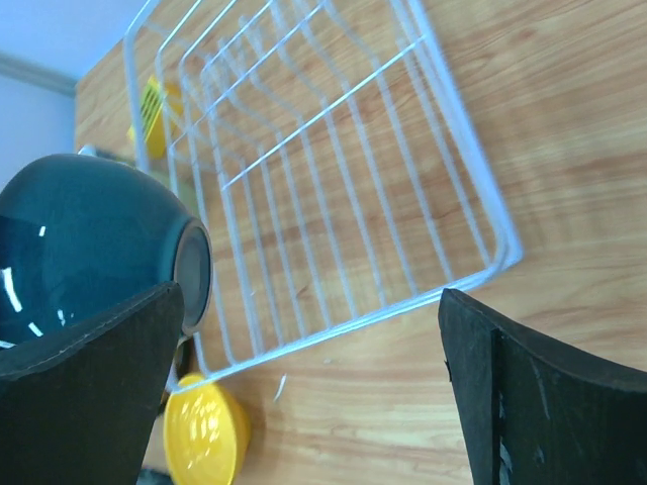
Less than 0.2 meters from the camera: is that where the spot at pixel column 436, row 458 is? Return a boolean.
false
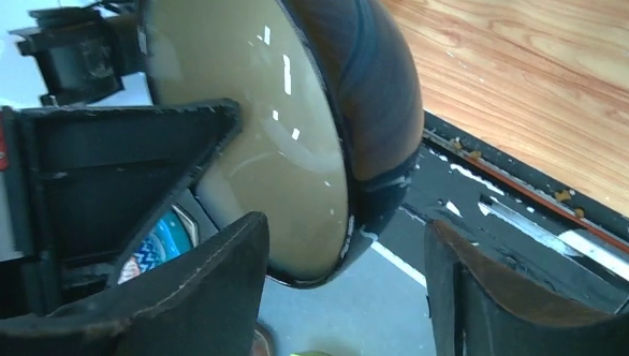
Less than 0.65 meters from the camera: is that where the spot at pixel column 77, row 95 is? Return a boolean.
true
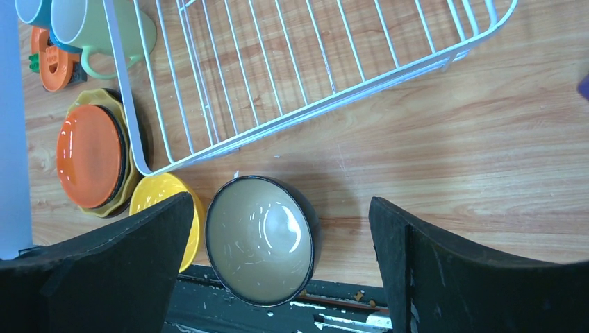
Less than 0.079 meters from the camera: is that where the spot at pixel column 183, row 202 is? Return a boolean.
false
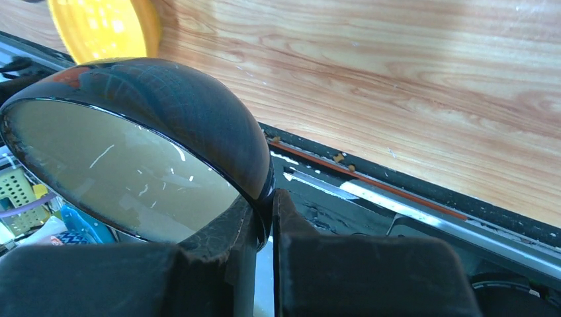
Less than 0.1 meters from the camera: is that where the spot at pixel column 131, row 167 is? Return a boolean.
false
